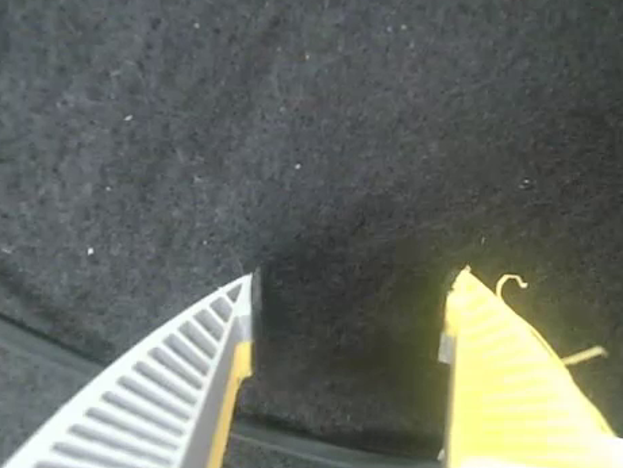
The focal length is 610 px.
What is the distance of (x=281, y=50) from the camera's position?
11.1cm

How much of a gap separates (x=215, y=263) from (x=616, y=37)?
0.287 ft

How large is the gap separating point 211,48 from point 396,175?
4.2cm

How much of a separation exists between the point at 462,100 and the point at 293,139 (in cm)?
3.3

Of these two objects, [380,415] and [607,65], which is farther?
[380,415]

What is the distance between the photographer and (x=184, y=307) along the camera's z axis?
0.410 feet

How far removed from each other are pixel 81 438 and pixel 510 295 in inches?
3.39

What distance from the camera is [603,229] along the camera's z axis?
0.409ft

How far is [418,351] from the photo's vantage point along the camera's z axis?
13.1 cm

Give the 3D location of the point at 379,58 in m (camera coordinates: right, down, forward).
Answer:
(0.012, -0.032, 0.112)

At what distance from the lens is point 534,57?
0.373 ft

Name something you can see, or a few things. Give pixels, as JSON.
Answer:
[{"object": "black cord", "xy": [333, 451]}]

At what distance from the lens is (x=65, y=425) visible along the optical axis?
8.2 cm

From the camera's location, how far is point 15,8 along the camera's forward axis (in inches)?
4.22

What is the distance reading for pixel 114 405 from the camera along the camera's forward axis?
8.6cm

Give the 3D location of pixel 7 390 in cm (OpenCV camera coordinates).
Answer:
(-6.3, 3.2, 13.0)
